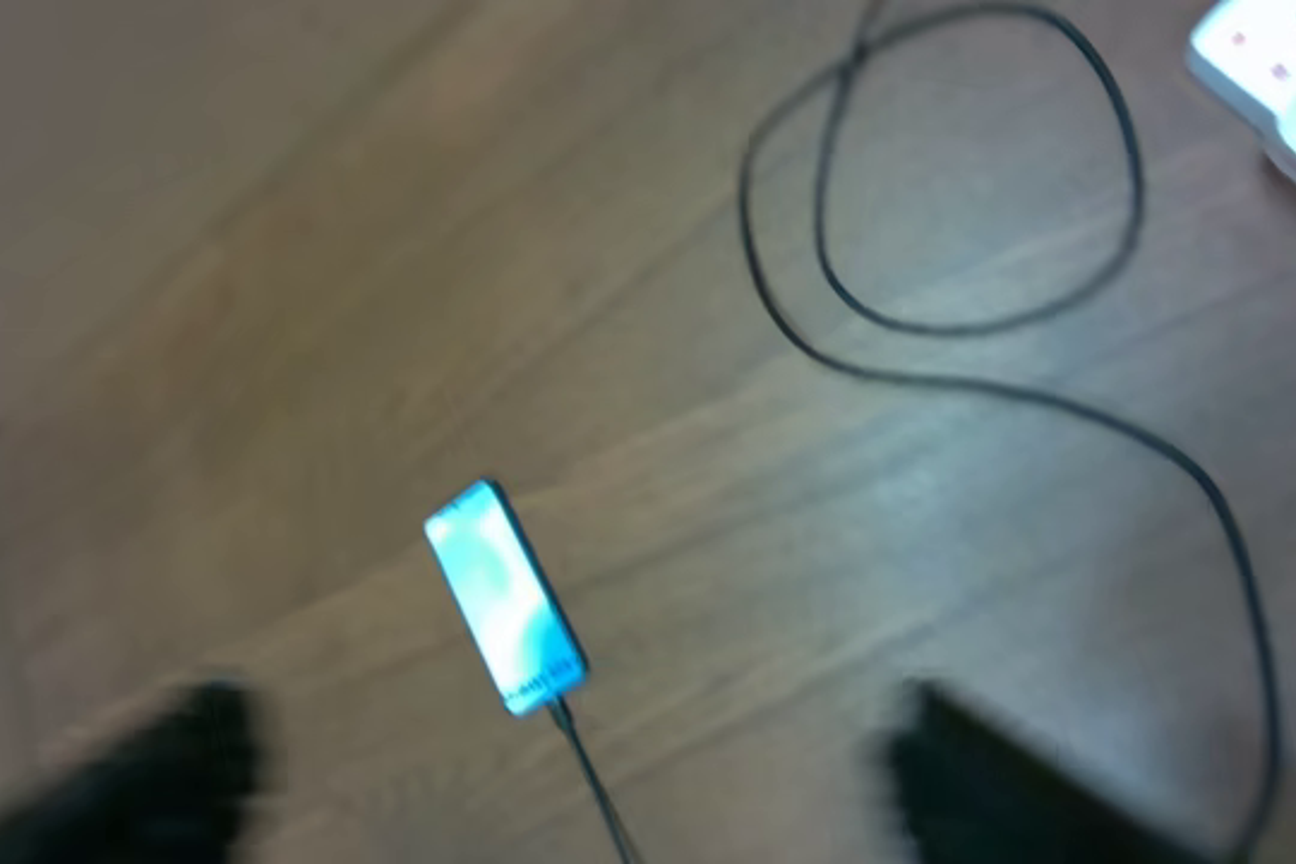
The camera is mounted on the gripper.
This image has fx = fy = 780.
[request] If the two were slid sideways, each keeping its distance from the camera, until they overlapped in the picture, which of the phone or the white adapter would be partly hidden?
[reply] the phone
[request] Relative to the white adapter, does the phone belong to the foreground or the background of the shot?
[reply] the background
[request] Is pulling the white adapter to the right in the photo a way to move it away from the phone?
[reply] yes
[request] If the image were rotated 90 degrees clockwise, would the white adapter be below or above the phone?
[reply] below
